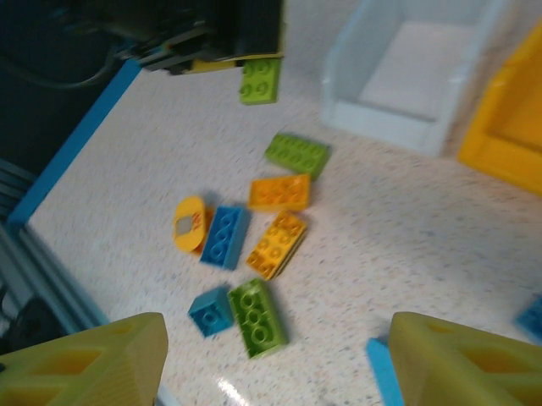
(1) If the blue lego near (223, 247) is dragged toward the blue brick near (528, 323), which side of the blue lego near (223, 247) trails, right or left?
Solution: left
(2) If you removed whichever of the blue lego near (223, 247) or the blue brick near (528, 323) is further right in the image, which would remain?
Solution: the blue lego
(3) In a camera frame with z pointing forward, is the z-offset from the blue brick near (528, 323) to the blue lego near (223, 247) positive or negative?
Solution: positive
(4) If both were identical tools, which would look larger to this wrist camera, the blue brick near (528, 323) or the short green brick near (298, 154)?
Solution: the blue brick
